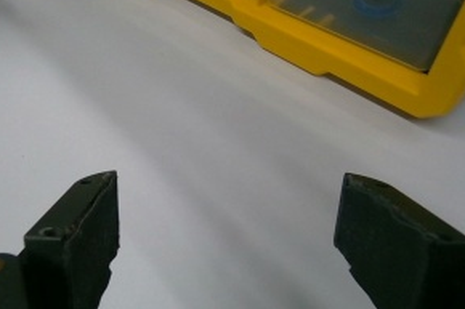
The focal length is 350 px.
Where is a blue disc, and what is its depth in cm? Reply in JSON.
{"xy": [377, 2], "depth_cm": 17.9}
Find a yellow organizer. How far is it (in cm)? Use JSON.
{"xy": [388, 32], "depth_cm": 18.5}
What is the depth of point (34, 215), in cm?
21.1
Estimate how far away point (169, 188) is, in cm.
20.4
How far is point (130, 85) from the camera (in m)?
0.258
